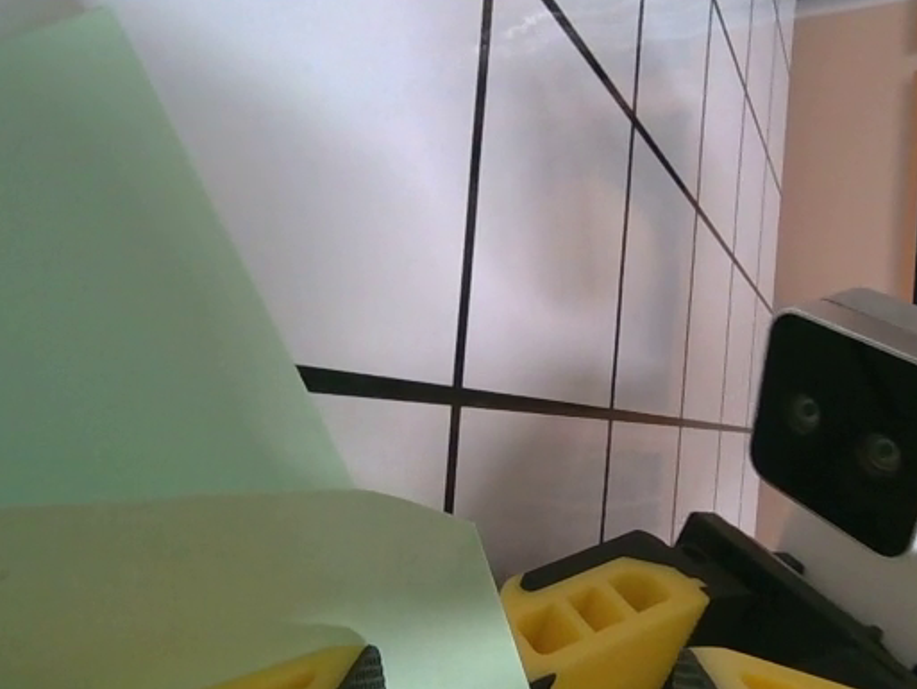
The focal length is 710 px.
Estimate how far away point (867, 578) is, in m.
0.156
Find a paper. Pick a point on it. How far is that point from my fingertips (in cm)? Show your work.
Where the fingertips would meet: at (529, 678), depth: about 9.4 cm
Paper: at (122, 371), depth: about 8.2 cm
Ahead = object depth - fingertip depth = 8.2 - 9.4 = -1.2 cm
Right of the fingertips: about -4.8 cm
Down from the fingertips: about -4.0 cm
Straight-line distance = sqrt(ahead^2 + right^2 + down^2) = sqrt((-1.2)^2 + (-4.8)^2 + (-4.0)^2) = 6.4 cm
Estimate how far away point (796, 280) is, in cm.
64.7
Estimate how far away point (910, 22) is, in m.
0.628
